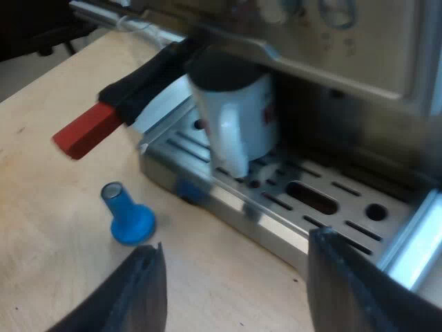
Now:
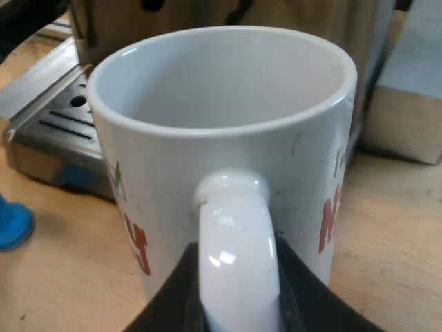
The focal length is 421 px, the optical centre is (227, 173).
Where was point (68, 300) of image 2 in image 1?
[175, 299]
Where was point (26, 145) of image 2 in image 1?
[155, 160]
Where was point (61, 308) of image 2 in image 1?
[170, 304]
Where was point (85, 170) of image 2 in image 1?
[199, 189]
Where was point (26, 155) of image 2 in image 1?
[155, 168]
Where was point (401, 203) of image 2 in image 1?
out of view
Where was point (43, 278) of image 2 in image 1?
hidden
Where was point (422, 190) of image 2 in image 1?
out of view
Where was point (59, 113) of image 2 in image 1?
[184, 132]
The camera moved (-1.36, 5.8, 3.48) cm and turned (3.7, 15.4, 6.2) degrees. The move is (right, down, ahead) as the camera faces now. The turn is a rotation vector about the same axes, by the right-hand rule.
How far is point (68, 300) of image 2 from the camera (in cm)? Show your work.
In image 1: (175, 299)
Lens distortion: small
Without the rotation = (175, 299) rotated by (-3.7, -15.4, -6.2) degrees = (68, 351)
Shift in y = 351 - 300 = 51 px
Pixels from centre = 351 - 173 = 178 px
Depth = (focal length * move down - pixels from centre * move ahead) / shift = (421 * 5.8 - 178 * 3.48) / 51 = (2441.8 - 619.44) / 51 = 1822.36 / 51 = 35.7 cm
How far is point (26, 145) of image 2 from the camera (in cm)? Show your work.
In image 1: (155, 160)
Lens distortion: small
Without the rotation = (155, 160) rotated by (-3.7, -15.4, -6.2) degrees = (30, 202)
Shift in y = 202 - 145 = 57 px
Pixels from centre = 202 - 173 = 29 px
Depth = (focal length * move down - pixels from centre * move ahead) / shift = (421 * 5.8 - 29 * 3.48) / 57 = (2441.8 - 100.92) / 57 = 2340.88 / 57 = 41.1 cm
